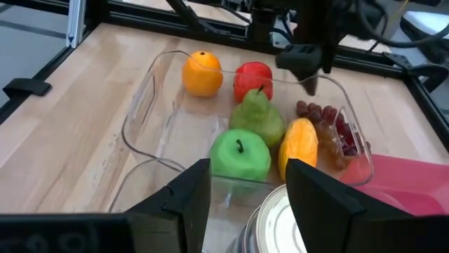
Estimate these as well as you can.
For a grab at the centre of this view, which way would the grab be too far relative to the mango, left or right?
left
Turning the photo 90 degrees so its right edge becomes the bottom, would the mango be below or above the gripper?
below
